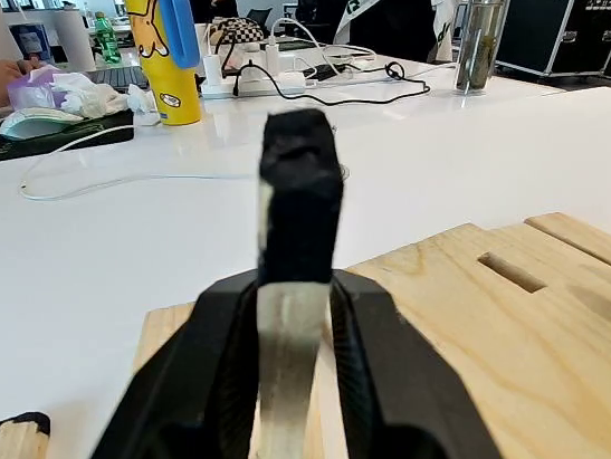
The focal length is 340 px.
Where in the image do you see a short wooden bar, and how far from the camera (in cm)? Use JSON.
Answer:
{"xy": [290, 345], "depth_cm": 7.4}

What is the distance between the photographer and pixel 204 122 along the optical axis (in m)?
0.593

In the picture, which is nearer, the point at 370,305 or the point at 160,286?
the point at 370,305

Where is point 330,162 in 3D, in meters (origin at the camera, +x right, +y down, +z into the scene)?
(0.004, -0.012, 0.063)

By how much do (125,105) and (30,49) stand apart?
0.603m

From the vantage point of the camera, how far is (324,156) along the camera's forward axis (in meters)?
0.064

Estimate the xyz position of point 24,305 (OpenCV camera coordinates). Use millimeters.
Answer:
(-193, 52, 221)

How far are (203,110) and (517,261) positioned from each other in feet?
2.029

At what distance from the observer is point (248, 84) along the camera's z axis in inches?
29.32

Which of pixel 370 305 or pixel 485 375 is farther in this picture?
pixel 485 375

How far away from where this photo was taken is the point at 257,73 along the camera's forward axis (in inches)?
28.97

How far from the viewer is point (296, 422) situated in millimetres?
83

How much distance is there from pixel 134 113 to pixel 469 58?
2.063ft

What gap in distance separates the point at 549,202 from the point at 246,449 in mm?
352

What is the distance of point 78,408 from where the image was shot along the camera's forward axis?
15.9 centimetres

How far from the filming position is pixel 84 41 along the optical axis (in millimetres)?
1086

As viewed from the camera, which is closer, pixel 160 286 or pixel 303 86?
pixel 160 286

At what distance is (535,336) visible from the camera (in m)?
0.165
